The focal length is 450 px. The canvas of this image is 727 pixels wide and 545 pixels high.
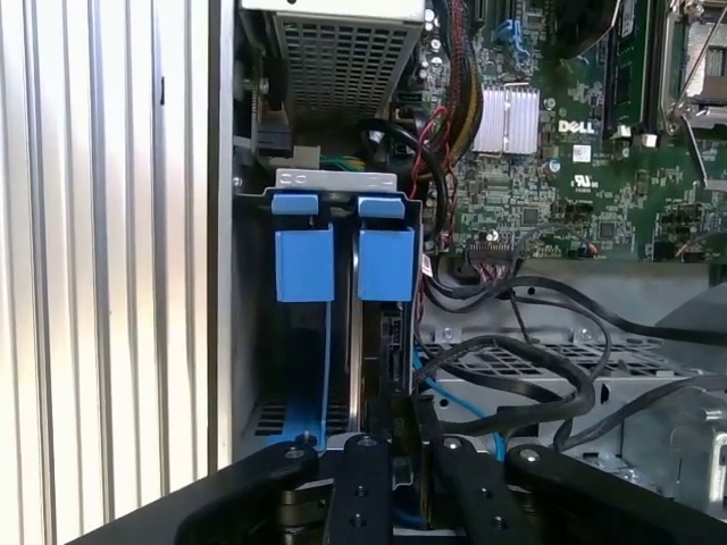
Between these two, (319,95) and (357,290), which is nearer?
(357,290)

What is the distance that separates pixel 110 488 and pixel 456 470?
1.033ft

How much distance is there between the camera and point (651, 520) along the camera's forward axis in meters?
0.074

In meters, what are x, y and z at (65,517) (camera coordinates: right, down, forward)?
(-0.208, 0.167, 0.311)

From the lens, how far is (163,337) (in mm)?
310

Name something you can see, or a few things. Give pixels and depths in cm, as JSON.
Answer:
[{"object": "disk", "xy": [387, 266], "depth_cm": 16.7}]

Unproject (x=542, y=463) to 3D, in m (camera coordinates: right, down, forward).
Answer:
(0.038, 0.039, 0.095)

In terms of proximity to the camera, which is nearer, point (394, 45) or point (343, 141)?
point (394, 45)

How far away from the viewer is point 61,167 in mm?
294

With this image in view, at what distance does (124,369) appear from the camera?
30.8 cm

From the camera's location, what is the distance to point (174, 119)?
11.96 inches

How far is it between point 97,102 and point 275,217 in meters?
0.218

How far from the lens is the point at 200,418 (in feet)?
1.039

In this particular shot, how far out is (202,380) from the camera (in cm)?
31.5

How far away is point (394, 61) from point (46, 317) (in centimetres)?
27.7

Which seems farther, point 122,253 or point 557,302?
point 557,302

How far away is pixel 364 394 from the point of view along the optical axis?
178mm

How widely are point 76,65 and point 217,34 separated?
0.696ft
